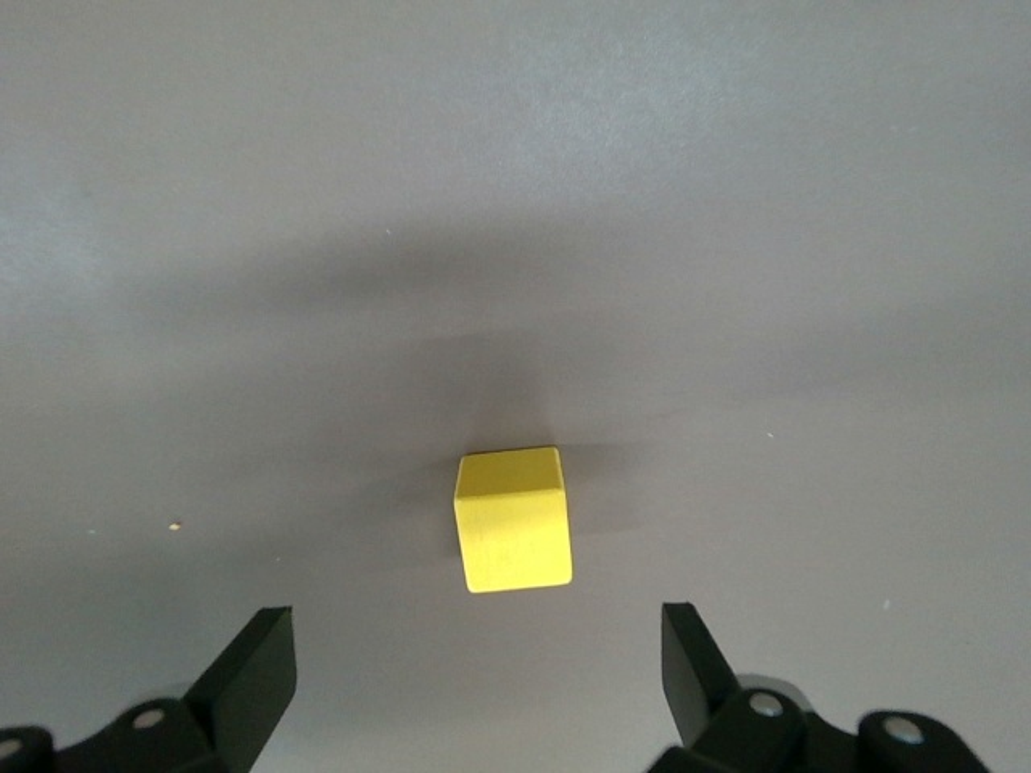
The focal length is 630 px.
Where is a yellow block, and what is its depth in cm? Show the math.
Location: (509, 491)
Edge pixels: (505, 451), (518, 589)
Apparent size = √((518 - 505)² + (589 - 451)²) = 139 px
Physical size ≈ 6.6 cm
Depth = focal length · physical size / apparent size = 630 · 6.6 / 139 = 29.9 cm
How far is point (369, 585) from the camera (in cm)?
34.4
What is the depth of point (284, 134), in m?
0.27
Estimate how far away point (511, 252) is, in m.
0.29
